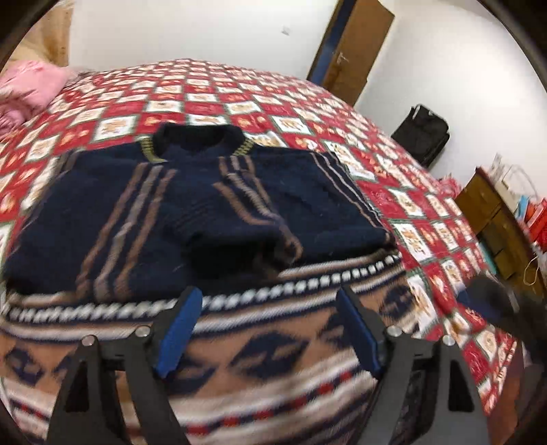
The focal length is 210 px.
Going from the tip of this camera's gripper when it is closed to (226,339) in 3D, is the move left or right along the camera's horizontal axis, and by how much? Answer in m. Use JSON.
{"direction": "left", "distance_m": 0.029}

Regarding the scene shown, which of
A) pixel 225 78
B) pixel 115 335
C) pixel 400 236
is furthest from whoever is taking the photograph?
pixel 225 78

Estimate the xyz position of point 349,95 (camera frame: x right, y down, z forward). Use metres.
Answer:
(0.999, -1.672, 1.989)

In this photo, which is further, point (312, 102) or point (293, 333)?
point (312, 102)

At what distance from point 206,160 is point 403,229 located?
0.330 m

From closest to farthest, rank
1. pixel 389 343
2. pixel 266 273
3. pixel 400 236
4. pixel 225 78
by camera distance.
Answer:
pixel 389 343 < pixel 266 273 < pixel 400 236 < pixel 225 78

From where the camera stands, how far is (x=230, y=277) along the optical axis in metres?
0.167

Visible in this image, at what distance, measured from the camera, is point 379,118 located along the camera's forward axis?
81.41 inches

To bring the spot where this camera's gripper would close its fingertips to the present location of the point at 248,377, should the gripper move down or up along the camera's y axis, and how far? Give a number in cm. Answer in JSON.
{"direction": "down", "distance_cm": 6.6}

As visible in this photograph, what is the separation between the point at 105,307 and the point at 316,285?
0.184m

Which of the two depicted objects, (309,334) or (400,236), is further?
(400,236)

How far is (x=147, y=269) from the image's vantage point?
0.143 m

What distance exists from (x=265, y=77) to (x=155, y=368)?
115.8 cm

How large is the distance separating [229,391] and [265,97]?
0.689 metres

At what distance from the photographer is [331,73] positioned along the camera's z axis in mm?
1726

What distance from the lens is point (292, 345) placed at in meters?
0.145

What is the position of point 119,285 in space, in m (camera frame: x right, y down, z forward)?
(-0.113, 0.040, 0.127)

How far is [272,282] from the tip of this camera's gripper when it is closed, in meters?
0.050

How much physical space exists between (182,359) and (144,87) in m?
0.718

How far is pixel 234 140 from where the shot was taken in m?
0.274

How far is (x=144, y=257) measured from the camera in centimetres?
14.6

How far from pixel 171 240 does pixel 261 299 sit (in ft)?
0.294

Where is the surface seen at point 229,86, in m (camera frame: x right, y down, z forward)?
(-0.130, -0.501, 0.578)

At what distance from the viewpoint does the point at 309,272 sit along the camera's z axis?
0.644ft

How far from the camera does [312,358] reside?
14.2cm

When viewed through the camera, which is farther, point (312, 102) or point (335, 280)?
point (312, 102)

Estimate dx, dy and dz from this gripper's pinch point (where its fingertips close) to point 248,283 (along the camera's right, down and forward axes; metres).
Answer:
(-0.016, 0.007, 0.041)
